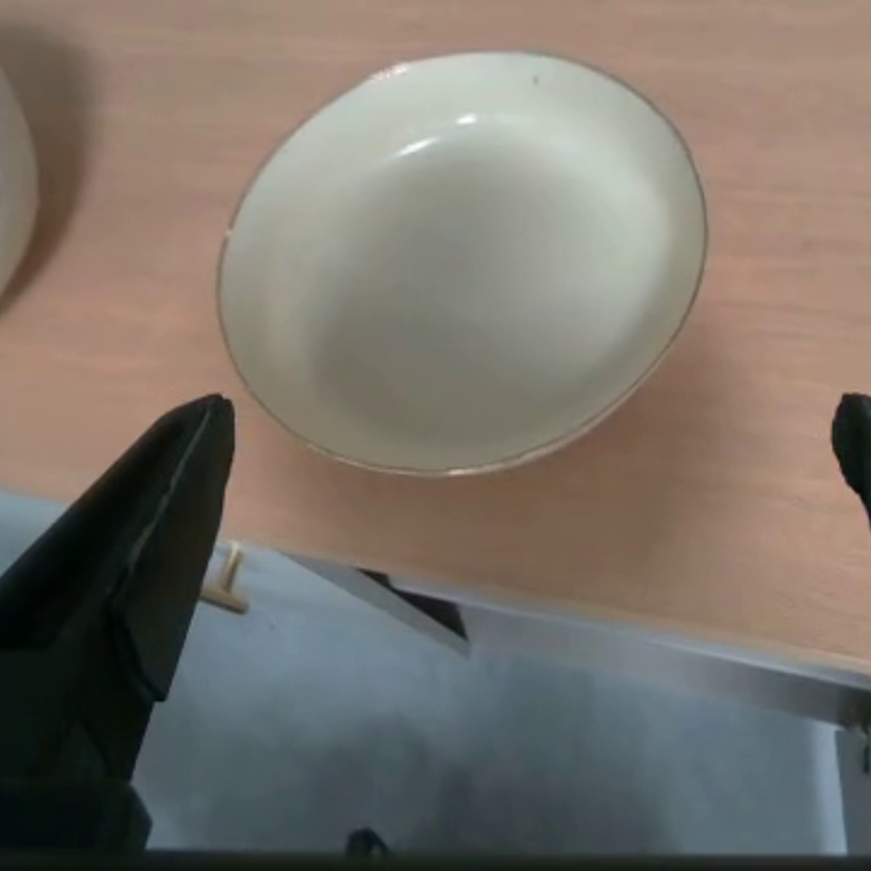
### The bowl @ (465, 250) less wide than 0.3 metres? (yes/no)
yes

